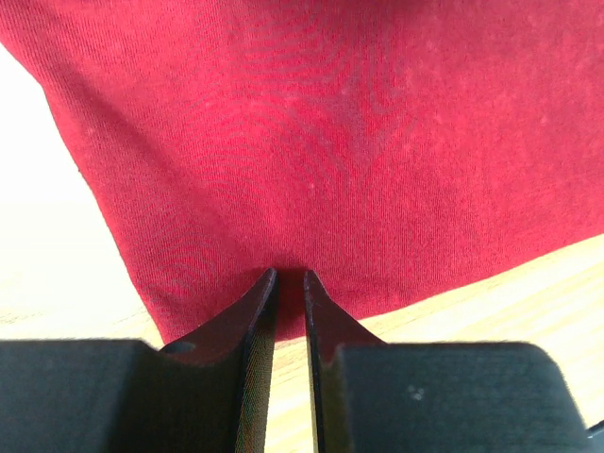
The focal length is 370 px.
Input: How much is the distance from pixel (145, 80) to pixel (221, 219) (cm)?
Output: Pixel (145, 80) and pixel (221, 219) are 5.0 cm apart.
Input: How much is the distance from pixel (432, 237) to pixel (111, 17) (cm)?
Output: Pixel (432, 237) and pixel (111, 17) are 13.6 cm apart.
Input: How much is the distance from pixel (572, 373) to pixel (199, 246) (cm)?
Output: Pixel (572, 373) and pixel (199, 246) are 24.7 cm apart.
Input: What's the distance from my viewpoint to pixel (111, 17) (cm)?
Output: Pixel (111, 17) lies at roughly 10.3 cm from the camera.
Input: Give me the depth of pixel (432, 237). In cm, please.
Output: Pixel (432, 237) has a depth from the camera of 15.6 cm.
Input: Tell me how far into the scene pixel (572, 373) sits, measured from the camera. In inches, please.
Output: From the viewpoint of this photo, pixel (572, 373) is 9.2 in away.
